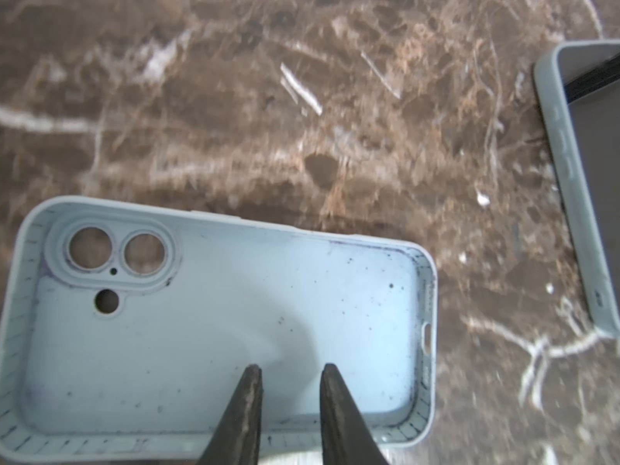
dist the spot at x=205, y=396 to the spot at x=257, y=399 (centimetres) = 3
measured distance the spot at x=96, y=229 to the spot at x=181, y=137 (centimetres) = 4
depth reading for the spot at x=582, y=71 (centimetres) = 15
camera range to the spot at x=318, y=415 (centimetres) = 10
